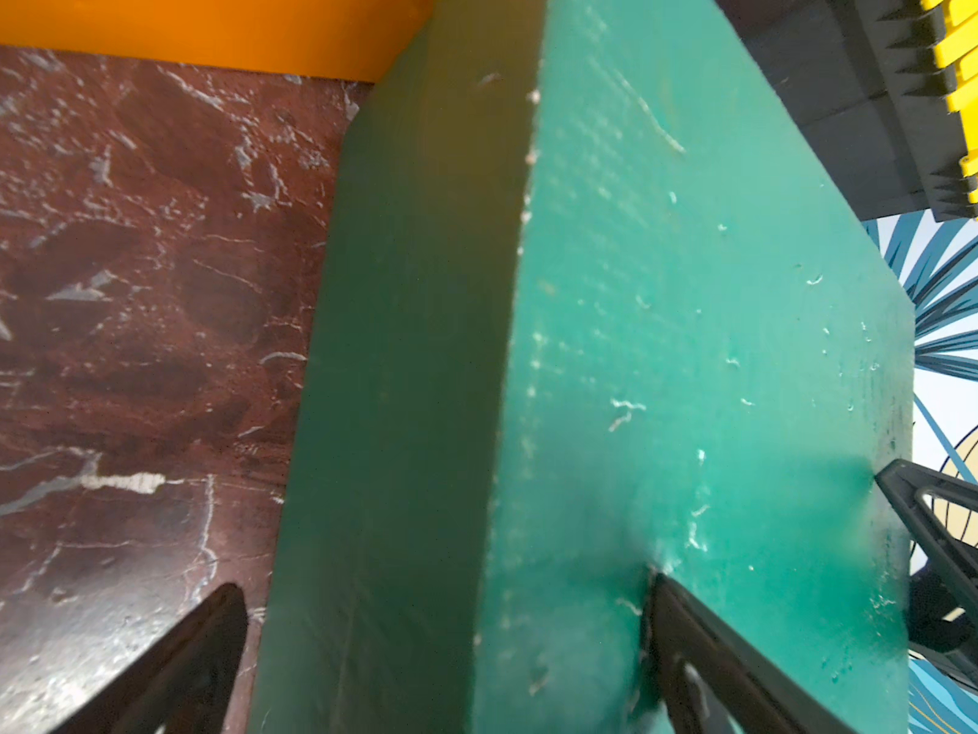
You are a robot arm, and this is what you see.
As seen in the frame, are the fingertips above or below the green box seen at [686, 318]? Below
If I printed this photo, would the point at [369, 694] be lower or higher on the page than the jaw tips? Lower
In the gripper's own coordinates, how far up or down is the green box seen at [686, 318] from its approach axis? Up 0.052 metres
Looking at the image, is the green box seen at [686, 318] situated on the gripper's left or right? Right
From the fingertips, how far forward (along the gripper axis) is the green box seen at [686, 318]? 0.032 metres
